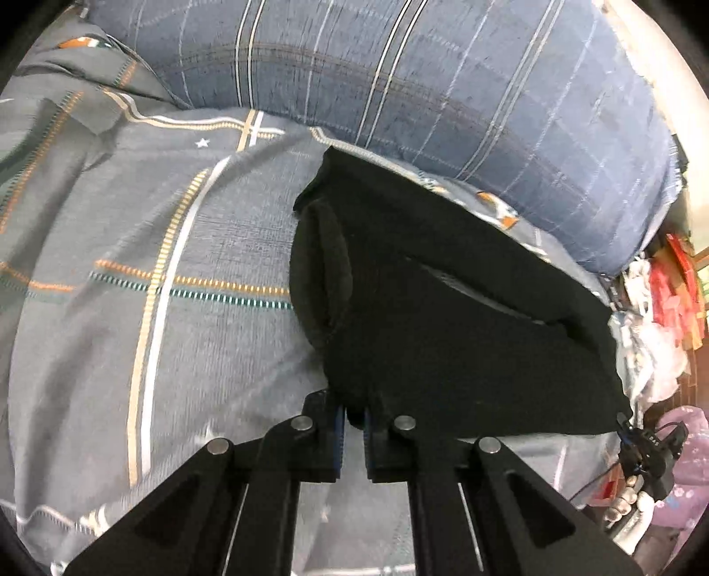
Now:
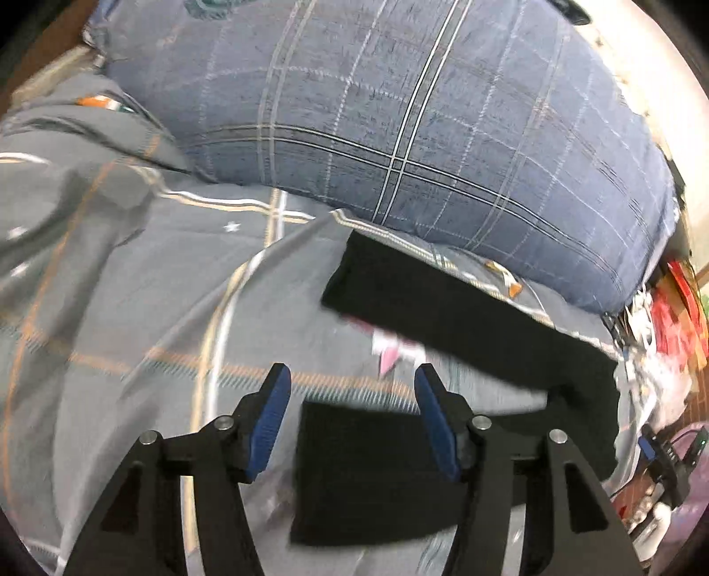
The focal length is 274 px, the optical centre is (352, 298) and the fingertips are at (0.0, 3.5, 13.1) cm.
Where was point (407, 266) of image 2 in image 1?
[390, 183]
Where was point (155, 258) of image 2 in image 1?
[120, 177]
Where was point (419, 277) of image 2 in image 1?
[403, 194]
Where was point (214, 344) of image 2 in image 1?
[168, 255]
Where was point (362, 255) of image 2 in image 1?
[339, 168]
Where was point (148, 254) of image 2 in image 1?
[113, 174]
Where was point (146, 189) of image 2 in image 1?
[118, 113]
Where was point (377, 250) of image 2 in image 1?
[357, 165]
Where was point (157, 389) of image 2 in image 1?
[103, 303]
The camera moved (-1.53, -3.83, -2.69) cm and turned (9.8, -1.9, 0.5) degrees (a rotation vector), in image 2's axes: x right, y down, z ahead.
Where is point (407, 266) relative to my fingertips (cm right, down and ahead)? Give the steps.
In image 1: (390, 183)
Lens distortion: too large to triangulate
Estimated depth ≈ 27.7 cm
Right of the camera ≈ 5.7 cm
Down from the camera ≈ -3.3 cm
From the fingertips = (right, down, depth) - fingertips = (5.7, -3.3, 27.7) - (0.0, 3.5, 13.1) = (5.7, -6.8, 14.6) cm
Is that point where the fingertips would close? no
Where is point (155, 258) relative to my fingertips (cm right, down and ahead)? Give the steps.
In image 1: (120, 177)
Lens distortion: too large to triangulate
Estimated depth ≈ 21.0 cm
Right of the camera ≈ -18.9 cm
Down from the camera ≈ -3.8 cm
From the fingertips = (right, down, depth) - fingertips = (-18.9, -3.8, 21.0) - (0.0, 3.5, 13.1) = (-18.9, -7.3, 7.9) cm
Is that point where the fingertips would close? no
